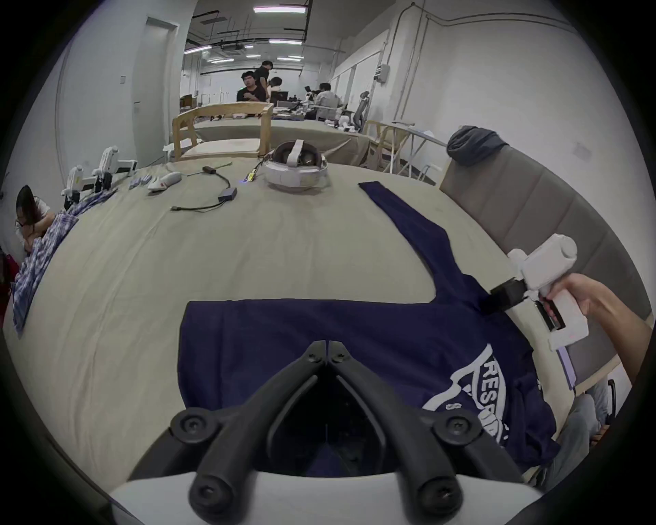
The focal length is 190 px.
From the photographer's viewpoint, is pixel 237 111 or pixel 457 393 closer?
pixel 457 393

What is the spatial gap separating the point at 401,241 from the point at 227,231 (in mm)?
372

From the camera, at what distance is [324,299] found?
270 millimetres

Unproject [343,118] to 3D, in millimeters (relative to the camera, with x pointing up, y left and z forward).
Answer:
(1587, -167, 1746)

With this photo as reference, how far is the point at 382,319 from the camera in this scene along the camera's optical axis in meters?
0.254

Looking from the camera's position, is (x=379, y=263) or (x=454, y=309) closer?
(x=454, y=309)

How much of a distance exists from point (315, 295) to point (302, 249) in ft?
0.328

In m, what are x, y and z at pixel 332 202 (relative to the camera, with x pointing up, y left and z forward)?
(0.159, -0.011, 0.494)

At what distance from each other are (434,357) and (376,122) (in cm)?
291.7

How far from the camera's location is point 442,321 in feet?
0.865

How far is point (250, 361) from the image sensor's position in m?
0.184

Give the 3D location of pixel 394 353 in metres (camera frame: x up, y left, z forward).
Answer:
(-0.116, -0.084, 0.221)

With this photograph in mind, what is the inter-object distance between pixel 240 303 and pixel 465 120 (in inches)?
125.10

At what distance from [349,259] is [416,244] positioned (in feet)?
0.586

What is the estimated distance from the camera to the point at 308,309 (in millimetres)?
246

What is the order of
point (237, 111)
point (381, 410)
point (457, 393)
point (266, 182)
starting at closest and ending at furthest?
point (381, 410)
point (457, 393)
point (266, 182)
point (237, 111)

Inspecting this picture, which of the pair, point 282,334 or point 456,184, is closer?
point 282,334

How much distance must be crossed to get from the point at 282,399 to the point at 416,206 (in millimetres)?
672

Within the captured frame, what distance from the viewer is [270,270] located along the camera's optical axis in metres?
0.294

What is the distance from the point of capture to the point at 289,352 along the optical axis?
0.658 ft

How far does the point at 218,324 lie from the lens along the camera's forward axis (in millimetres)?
203

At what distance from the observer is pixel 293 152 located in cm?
48.0

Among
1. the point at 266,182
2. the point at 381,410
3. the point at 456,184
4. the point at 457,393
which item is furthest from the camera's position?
the point at 456,184
